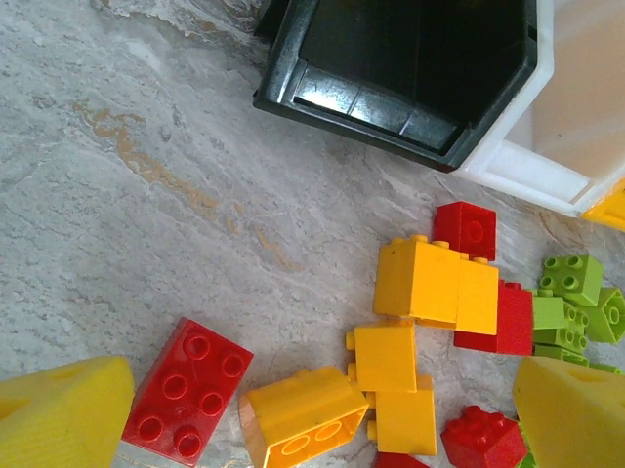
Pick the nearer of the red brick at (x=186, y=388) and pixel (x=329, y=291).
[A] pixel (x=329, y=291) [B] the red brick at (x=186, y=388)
B
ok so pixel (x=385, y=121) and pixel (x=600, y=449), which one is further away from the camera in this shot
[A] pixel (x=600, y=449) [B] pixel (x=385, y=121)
B
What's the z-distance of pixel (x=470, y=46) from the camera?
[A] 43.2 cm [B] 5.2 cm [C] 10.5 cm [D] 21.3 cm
D
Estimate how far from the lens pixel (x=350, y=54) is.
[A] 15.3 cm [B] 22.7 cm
B
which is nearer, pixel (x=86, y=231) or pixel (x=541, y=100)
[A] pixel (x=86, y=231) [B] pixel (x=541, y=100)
A
